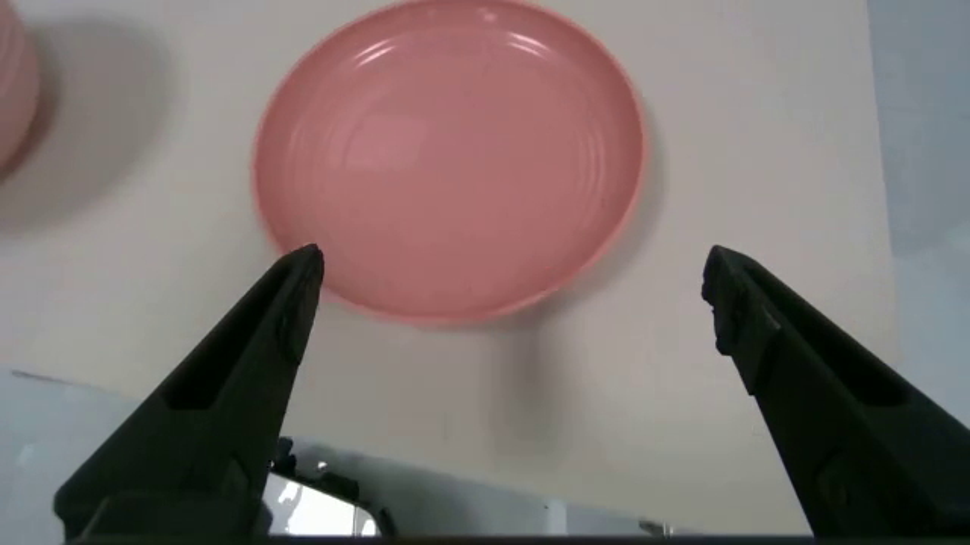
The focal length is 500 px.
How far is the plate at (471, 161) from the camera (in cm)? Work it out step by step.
Actual size: about 16.5 cm
Edge pixels: (253, 161), (641, 161)
Size in the image = 641 - 253 = 388 px
Distance from the camera = focal length * actual size / size in the image = 500 * 16.5 / 388 = 21.3 cm
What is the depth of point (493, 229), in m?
0.214
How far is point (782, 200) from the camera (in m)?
0.206
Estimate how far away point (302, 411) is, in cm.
19.1
